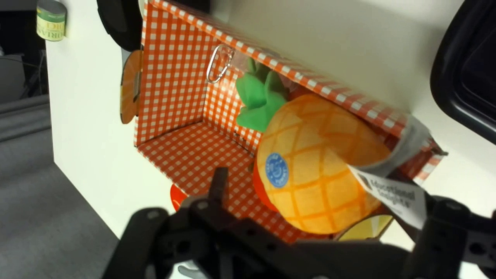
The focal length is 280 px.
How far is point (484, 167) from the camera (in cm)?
22.7
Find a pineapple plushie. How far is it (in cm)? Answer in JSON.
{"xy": [321, 166], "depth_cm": 15.8}
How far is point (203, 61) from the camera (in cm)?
32.5
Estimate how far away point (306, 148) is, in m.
0.17
